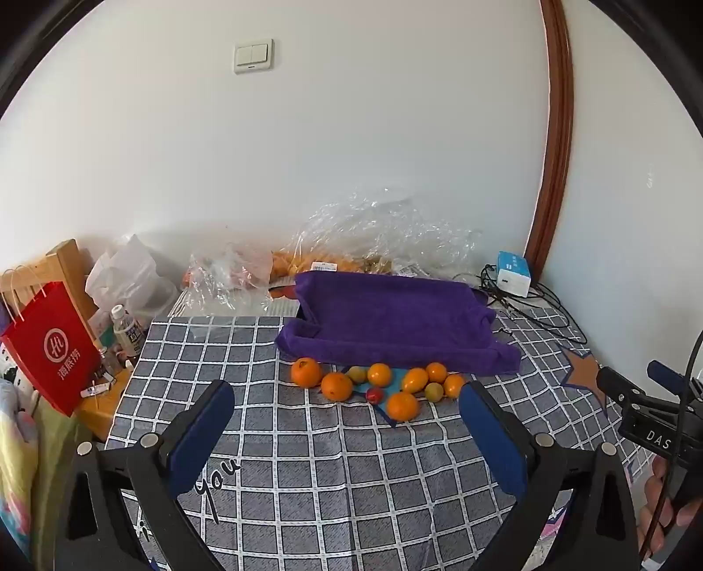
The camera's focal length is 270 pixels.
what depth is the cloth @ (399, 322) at 47.4 cm
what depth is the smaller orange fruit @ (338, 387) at 33.0 cm
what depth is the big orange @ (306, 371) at 34.3 cm
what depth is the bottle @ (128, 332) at 42.1 cm
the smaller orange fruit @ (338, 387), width 4.2 cm
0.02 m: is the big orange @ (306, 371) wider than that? yes
